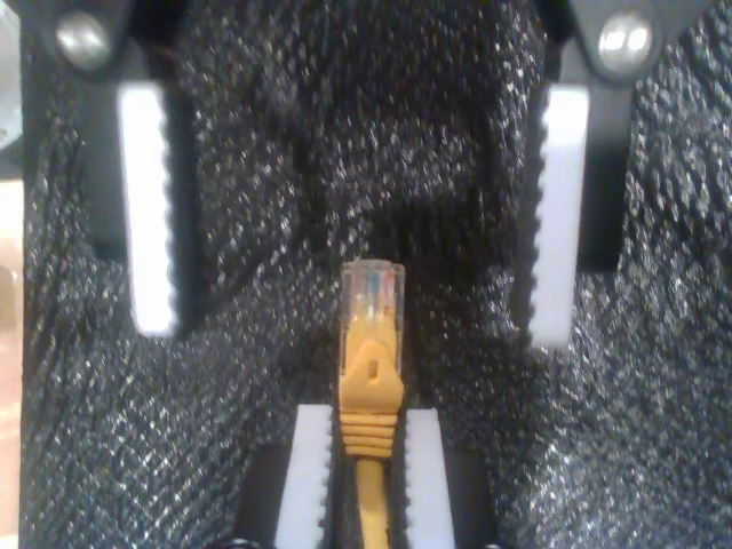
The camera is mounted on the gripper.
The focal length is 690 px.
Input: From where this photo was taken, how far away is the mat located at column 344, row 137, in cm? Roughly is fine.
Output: 38cm
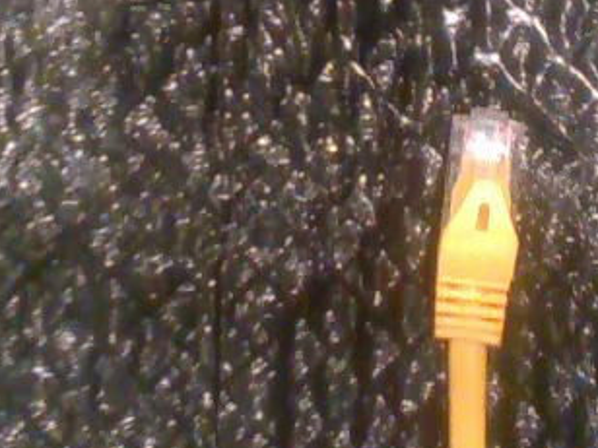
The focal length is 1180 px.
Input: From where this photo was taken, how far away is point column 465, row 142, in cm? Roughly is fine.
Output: 20cm
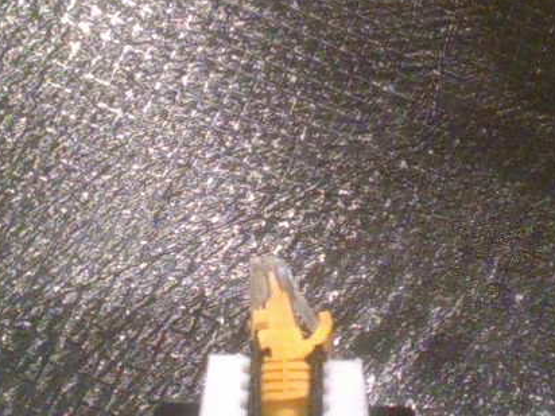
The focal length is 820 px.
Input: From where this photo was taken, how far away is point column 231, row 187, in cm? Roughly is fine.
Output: 33cm
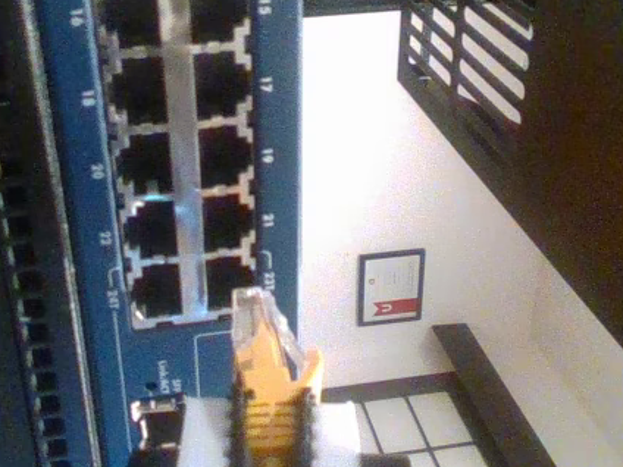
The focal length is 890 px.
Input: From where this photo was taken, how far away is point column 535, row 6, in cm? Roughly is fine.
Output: 40cm
